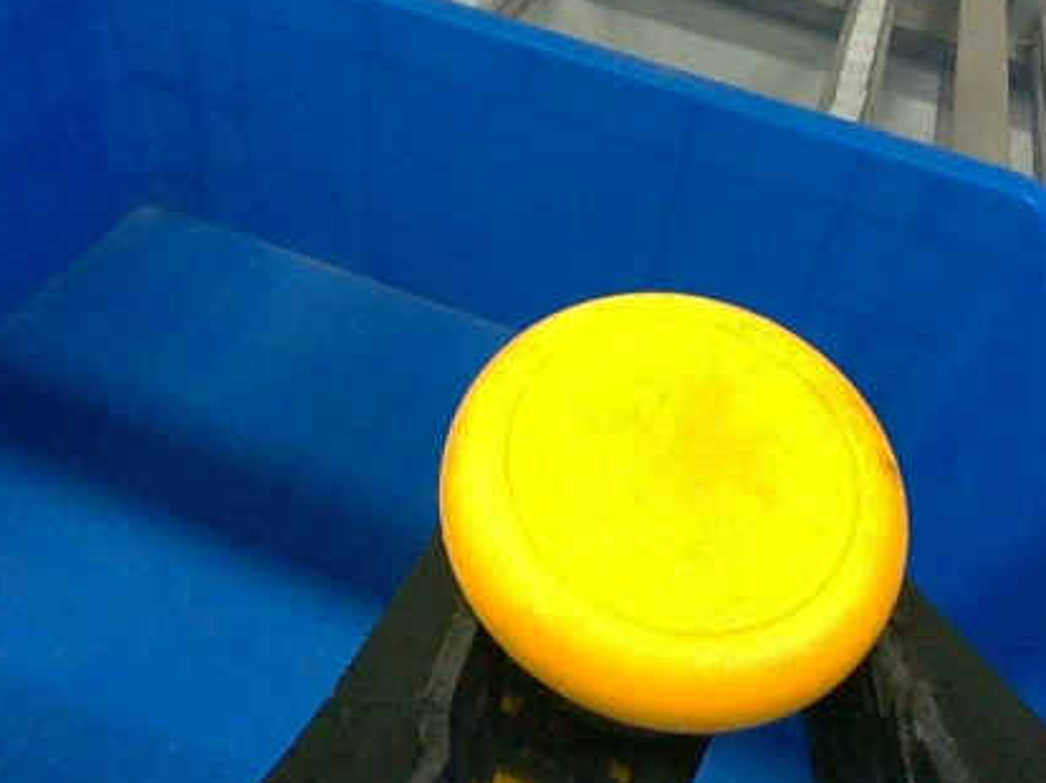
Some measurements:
Input: Let's figure out how wide the yellow button located at x=675, y=524 is. In m, please.
Output: 0.035
Input: checking depth order, the blue box located at x=142, y=223 or the yellow button located at x=675, y=524 nearer the camera?
Output: yellow button
